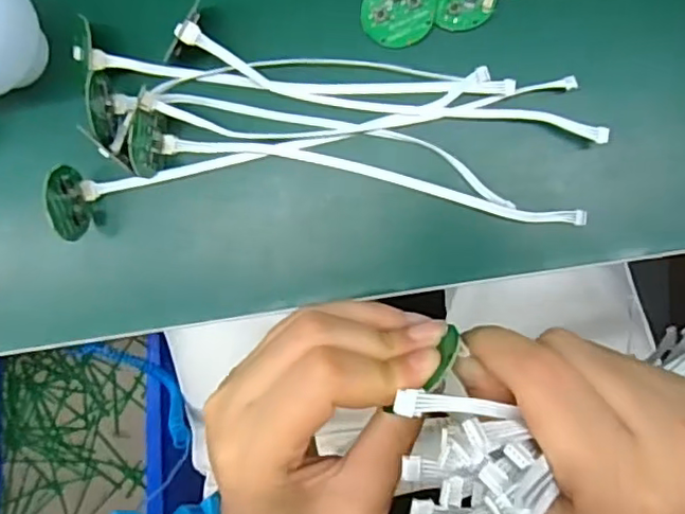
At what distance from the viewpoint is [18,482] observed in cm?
107.3

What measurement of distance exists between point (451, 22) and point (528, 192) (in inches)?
3.49

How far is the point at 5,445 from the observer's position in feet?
3.547

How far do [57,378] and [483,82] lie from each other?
990mm

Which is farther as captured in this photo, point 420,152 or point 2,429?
point 2,429

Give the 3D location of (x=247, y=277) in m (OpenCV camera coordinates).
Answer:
(-0.047, 0.009, 0.316)

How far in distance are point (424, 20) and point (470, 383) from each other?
0.568 ft

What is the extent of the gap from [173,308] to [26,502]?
94.1 centimetres

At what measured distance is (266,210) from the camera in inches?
12.27

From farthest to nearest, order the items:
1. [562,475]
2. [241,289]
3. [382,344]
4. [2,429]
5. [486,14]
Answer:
[2,429], [241,289], [486,14], [382,344], [562,475]

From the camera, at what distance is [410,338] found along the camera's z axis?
8.50 inches

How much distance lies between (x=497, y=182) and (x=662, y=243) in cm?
7.8

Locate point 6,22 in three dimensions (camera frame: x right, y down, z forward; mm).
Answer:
(-149, -104, 271)

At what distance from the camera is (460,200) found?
29.7 cm

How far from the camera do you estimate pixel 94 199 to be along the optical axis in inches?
12.25

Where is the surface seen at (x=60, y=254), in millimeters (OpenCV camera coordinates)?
(-140, -2, 317)

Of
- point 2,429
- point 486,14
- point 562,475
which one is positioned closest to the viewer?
point 562,475

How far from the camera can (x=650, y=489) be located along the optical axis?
0.173m

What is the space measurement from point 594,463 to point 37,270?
10.51 inches

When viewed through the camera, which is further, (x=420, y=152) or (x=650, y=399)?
(x=420, y=152)

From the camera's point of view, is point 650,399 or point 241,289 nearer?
point 650,399

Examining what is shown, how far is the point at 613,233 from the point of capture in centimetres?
29.3

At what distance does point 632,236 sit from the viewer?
0.956 feet
